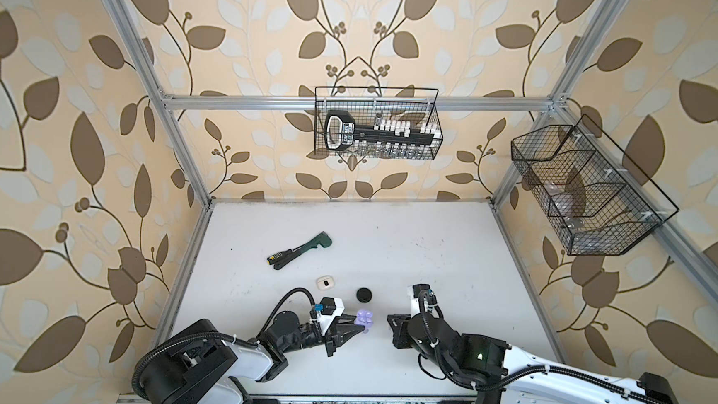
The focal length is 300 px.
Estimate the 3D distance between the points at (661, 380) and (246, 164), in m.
1.150
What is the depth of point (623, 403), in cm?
43.4
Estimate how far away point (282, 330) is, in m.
0.642
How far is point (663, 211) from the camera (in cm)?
62.8
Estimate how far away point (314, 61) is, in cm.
85.3
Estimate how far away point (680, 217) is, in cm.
60.9
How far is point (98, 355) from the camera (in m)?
0.717
